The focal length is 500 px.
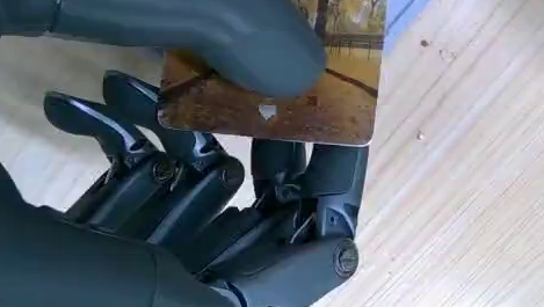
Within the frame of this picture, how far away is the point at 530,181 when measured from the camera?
9.30 inches

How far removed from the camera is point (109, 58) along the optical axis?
17.5cm

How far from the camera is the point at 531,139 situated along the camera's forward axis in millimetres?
223

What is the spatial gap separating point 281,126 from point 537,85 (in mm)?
146

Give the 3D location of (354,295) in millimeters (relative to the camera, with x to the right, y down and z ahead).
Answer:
(40, 69, 243)

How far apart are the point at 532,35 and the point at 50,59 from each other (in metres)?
0.181

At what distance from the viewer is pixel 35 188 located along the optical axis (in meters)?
0.192

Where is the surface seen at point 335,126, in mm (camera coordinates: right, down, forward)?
(15, -6, 119)

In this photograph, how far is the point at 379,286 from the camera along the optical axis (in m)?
0.245

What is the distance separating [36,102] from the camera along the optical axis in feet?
0.579

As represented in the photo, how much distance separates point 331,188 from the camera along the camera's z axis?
127mm

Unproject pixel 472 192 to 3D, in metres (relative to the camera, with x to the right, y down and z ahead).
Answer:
(0.095, 0.019, 0.230)

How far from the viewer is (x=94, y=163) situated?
193mm

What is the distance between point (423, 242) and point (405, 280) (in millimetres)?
24

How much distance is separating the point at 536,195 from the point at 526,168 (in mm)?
21

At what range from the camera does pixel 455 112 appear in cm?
20.4

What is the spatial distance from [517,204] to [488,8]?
108mm
